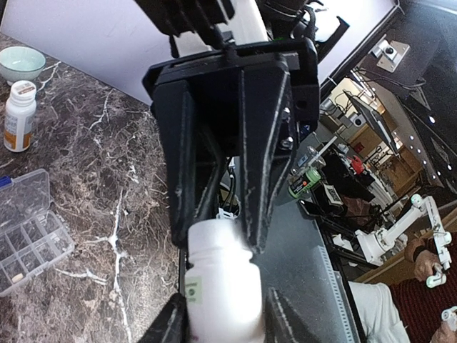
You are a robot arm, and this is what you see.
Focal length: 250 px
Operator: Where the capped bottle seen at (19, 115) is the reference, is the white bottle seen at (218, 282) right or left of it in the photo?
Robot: Right.
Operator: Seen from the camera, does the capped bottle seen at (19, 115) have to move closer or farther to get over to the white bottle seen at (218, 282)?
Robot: Closer.
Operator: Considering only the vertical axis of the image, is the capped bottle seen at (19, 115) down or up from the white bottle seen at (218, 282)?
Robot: Up.
